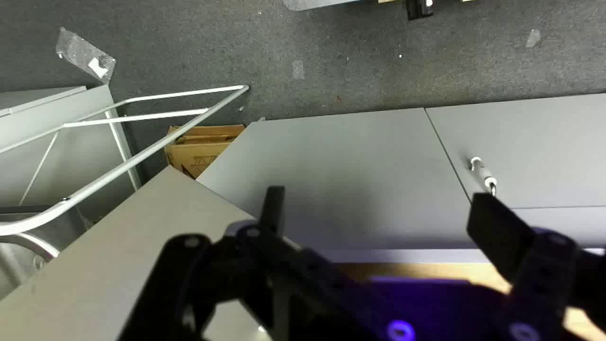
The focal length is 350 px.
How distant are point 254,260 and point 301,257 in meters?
0.017

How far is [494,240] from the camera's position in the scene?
13.9 centimetres

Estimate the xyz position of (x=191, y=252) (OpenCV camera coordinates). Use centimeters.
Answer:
(-3.4, 2.4, 10.3)

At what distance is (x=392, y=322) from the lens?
7.1 cm

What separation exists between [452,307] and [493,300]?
12 millimetres

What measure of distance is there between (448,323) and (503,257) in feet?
0.217

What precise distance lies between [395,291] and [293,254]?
1.15 inches

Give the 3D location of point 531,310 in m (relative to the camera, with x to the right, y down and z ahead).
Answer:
(0.049, 0.030, 0.075)

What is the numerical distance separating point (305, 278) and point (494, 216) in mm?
93

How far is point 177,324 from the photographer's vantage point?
0.254 ft

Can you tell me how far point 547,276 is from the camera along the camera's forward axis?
0.089m

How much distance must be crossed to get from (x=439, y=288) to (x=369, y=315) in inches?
1.28

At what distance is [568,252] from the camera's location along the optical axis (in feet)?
0.356

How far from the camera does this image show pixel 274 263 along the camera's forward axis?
93mm

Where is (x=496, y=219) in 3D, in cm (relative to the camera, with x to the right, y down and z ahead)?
(7.6, 1.9, 13.8)

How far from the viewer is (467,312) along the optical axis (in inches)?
3.34

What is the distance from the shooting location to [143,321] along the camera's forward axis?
0.078 meters

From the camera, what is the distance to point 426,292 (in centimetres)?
9.3
